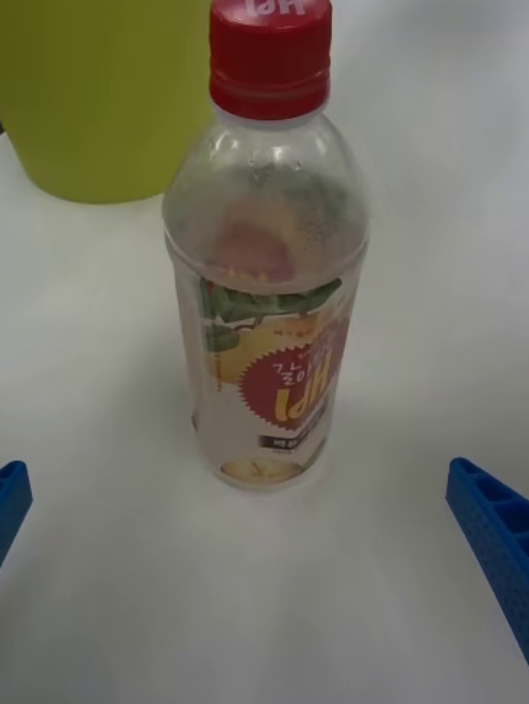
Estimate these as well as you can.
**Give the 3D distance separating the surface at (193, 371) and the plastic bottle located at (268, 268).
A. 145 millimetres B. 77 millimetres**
B. 77 millimetres

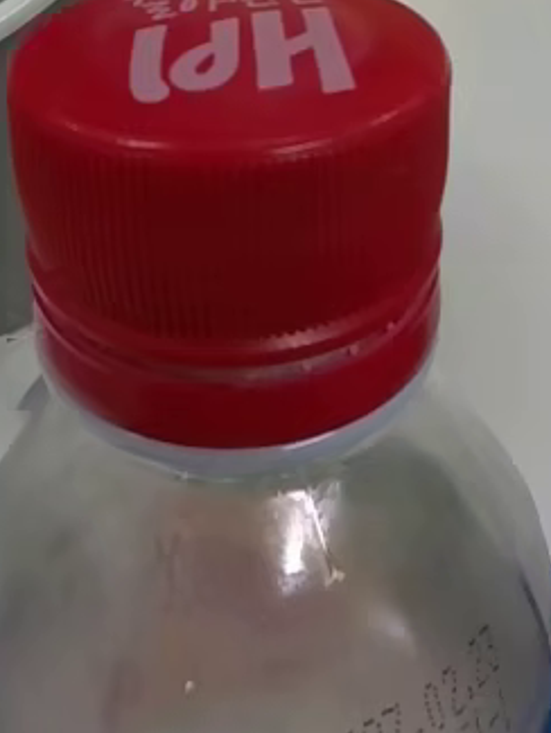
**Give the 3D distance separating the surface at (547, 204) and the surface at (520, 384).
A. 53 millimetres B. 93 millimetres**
B. 93 millimetres

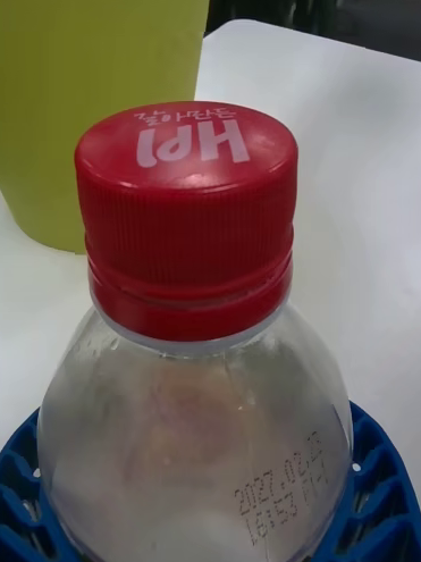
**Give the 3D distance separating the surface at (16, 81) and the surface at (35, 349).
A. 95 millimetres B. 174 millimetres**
B. 174 millimetres

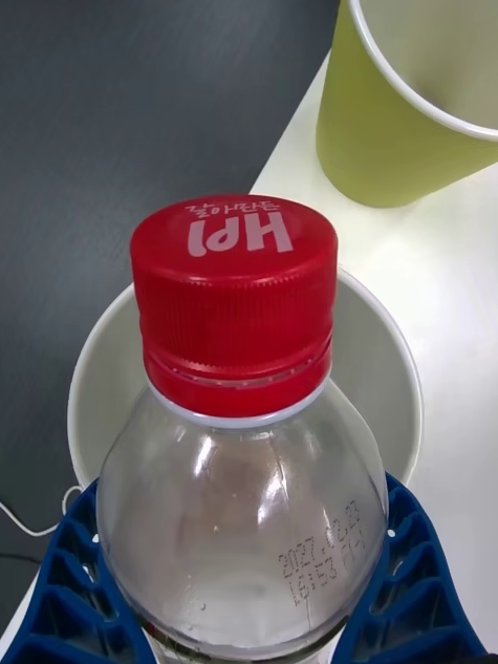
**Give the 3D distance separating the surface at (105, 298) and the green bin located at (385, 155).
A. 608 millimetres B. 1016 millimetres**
B. 1016 millimetres

